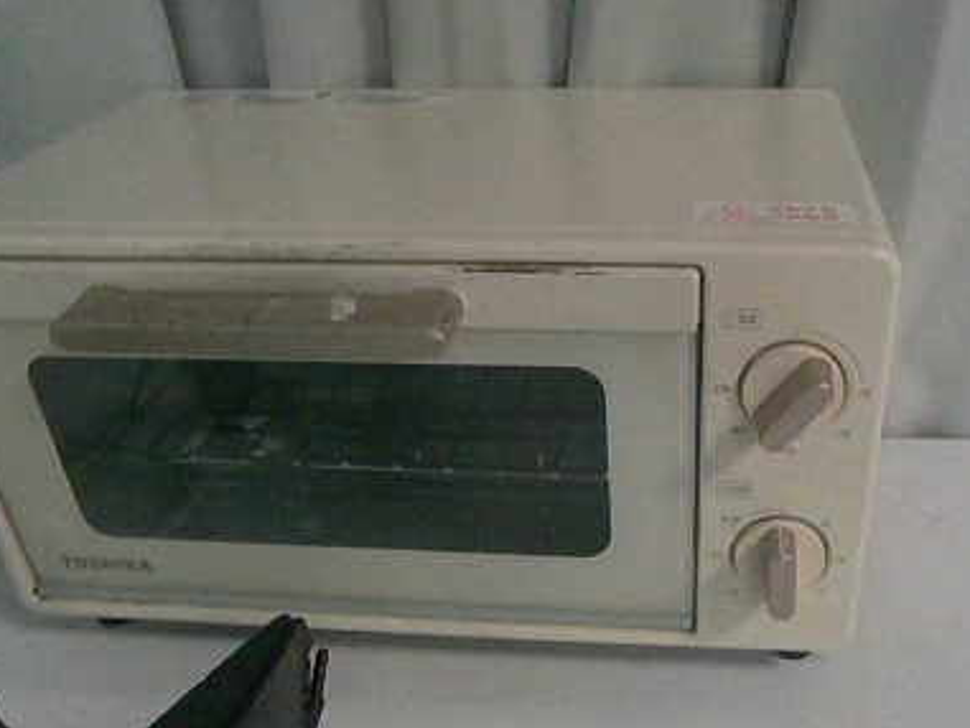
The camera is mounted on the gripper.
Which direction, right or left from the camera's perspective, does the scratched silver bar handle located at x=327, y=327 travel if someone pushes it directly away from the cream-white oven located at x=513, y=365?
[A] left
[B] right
[A] left
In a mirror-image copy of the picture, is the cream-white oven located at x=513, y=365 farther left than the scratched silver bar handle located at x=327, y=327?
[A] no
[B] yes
[B] yes
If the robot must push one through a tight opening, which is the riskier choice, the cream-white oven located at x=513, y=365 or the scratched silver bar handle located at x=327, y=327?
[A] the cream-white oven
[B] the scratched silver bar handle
[A] the cream-white oven
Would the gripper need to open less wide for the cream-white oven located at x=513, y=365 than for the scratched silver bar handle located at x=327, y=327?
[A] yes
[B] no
[B] no
